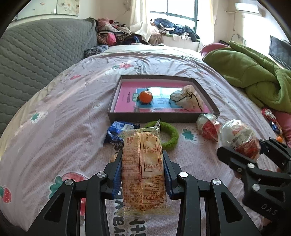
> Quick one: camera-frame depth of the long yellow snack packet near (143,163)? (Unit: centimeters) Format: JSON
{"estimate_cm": 9.6}
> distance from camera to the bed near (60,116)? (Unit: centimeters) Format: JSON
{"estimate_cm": 27.4}
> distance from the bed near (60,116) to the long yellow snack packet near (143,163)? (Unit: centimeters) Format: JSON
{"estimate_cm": 31.6}
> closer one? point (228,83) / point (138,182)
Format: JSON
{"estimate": "point (138,182)"}
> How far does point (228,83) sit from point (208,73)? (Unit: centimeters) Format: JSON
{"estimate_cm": 14.7}
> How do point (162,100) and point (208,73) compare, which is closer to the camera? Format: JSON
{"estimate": "point (162,100)"}
